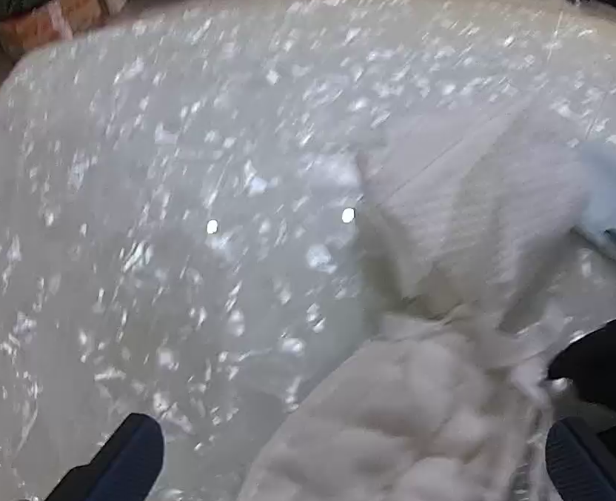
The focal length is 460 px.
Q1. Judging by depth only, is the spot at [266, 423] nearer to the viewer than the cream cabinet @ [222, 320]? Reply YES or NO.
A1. I can't spot any cream cabinet.

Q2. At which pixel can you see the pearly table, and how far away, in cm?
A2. [122, 230], 26.0 cm

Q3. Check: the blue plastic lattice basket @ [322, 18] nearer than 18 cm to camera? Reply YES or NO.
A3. I'd need a view that shows the blue plastic lattice basket, and this one doesn't.

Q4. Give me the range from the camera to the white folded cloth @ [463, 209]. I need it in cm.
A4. The distance between the lens and the white folded cloth @ [463, 209] is 19.2 cm.

